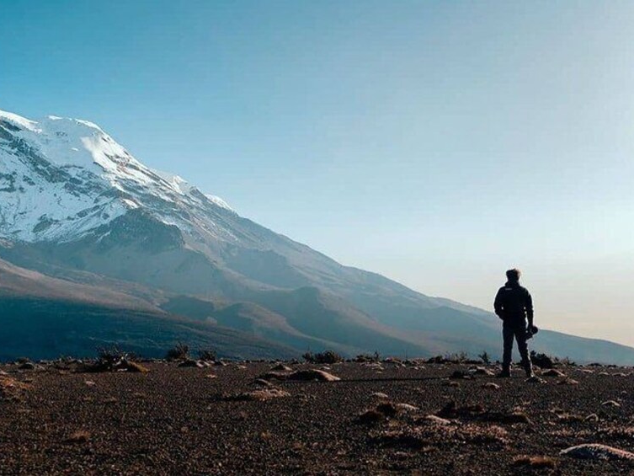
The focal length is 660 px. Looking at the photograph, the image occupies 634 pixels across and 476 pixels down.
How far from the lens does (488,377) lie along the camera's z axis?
2129cm

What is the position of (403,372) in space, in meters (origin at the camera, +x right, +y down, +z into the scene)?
(3.15, 4.91, 23.95)

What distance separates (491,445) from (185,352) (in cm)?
2733

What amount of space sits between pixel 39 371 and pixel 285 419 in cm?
1465

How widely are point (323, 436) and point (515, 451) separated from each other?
313 cm

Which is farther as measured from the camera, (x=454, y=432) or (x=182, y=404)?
(x=182, y=404)

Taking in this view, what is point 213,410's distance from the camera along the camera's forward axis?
546 inches

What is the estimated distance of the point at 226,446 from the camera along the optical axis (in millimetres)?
10263

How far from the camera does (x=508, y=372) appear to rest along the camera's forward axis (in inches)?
860

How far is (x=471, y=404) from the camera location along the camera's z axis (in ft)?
46.1

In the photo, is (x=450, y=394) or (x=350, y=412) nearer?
(x=350, y=412)

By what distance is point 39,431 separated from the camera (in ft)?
37.5

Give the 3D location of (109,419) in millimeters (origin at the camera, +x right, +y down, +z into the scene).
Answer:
(-4038, 3534, 12668)

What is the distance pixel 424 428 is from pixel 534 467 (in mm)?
2775

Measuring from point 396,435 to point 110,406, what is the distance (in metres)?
6.89

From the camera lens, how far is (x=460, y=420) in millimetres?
12184

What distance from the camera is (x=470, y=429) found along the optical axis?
11088 millimetres

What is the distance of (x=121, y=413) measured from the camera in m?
13.5

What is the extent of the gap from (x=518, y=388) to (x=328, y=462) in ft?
33.1

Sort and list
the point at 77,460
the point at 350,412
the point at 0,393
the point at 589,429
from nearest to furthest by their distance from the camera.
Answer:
1. the point at 77,460
2. the point at 589,429
3. the point at 350,412
4. the point at 0,393

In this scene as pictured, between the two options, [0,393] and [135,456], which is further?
[0,393]

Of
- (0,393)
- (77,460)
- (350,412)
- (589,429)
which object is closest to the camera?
(77,460)

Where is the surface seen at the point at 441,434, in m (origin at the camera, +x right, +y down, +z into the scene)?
(2.04, 3.21, 10.78)
